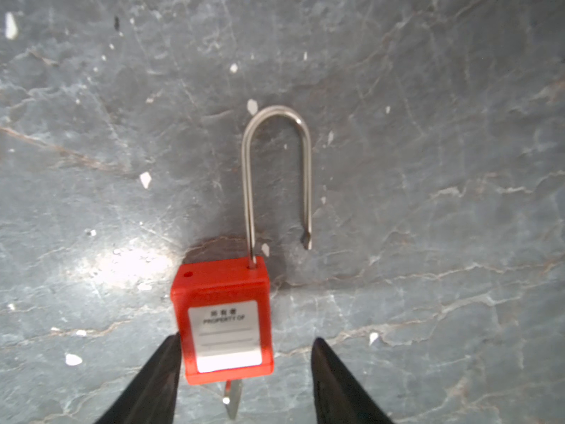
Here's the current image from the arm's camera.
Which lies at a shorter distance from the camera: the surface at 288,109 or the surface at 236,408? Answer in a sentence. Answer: Of the surface at 288,109 and the surface at 236,408, nearest the camera position is the surface at 288,109.
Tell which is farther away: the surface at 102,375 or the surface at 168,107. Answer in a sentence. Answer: Of the surface at 102,375 and the surface at 168,107, the camera is farther from the surface at 102,375.
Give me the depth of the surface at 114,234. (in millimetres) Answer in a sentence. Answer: Looking through the camera, the surface at 114,234 is about 93 mm away.
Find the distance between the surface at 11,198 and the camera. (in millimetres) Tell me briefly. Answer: The depth at the surface at 11,198 is 80 mm.
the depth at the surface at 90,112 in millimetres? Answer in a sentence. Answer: The distance between the camera and the surface at 90,112 comes out to 78 mm.
